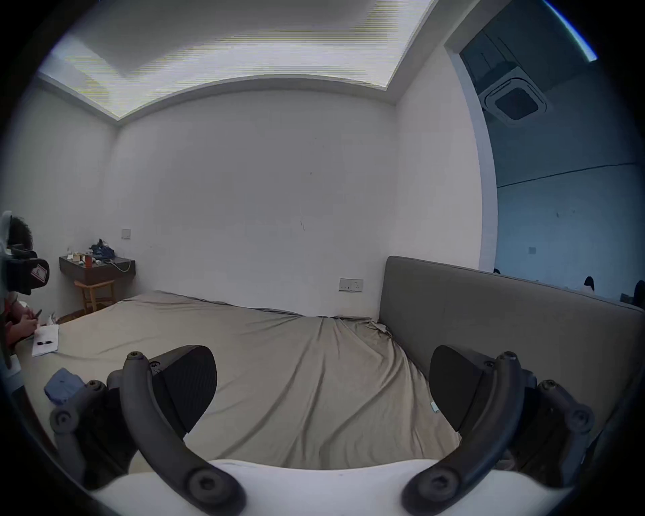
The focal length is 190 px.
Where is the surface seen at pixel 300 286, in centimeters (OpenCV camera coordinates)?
(-15.7, 20.2, 136.8)

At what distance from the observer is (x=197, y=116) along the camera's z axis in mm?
1164

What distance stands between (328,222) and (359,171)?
0.457 meters

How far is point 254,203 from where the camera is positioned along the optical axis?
1.290 m

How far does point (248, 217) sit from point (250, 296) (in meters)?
0.579

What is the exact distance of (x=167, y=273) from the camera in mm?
1276

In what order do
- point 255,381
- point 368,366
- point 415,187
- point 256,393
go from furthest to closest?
point 415,187 → point 368,366 → point 255,381 → point 256,393

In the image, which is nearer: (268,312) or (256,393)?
(256,393)

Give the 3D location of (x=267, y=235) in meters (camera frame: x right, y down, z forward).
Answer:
(-0.391, -0.163, 1.319)

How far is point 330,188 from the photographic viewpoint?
1.322m

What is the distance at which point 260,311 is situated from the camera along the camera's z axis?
4.331 ft

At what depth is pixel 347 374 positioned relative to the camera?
0.714m

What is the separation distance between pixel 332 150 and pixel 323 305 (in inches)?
46.01

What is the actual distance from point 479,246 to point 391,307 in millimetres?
726

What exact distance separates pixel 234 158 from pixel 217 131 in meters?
0.351

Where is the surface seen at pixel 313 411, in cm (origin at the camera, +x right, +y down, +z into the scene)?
(-3.0, 49.9, 49.3)

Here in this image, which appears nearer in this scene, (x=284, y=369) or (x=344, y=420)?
(x=344, y=420)

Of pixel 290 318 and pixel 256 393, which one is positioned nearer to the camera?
pixel 256 393

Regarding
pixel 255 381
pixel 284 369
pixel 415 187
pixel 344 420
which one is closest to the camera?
pixel 344 420

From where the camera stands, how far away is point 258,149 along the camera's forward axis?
125.2 centimetres

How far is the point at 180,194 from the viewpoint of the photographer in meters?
1.228

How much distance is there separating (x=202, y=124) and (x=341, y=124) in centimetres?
121.4

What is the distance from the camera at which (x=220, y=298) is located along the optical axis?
1327mm
